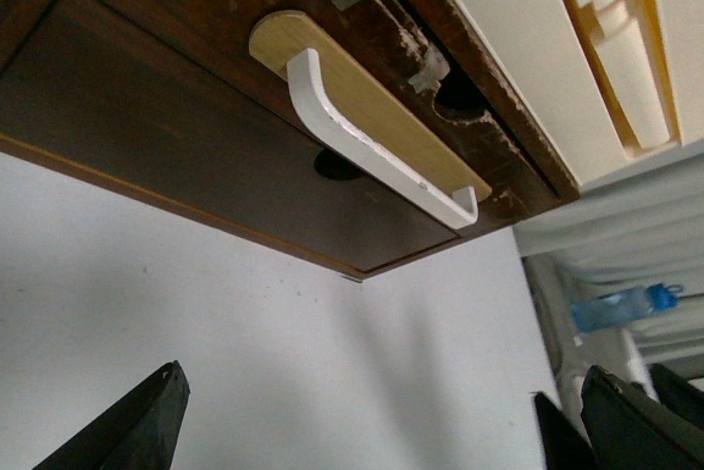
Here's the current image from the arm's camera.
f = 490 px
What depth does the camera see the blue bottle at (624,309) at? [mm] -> 929 mm
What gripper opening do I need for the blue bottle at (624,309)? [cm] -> 6.2 cm
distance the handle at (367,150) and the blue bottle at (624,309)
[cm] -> 90.5 cm
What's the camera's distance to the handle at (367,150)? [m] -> 0.221 m
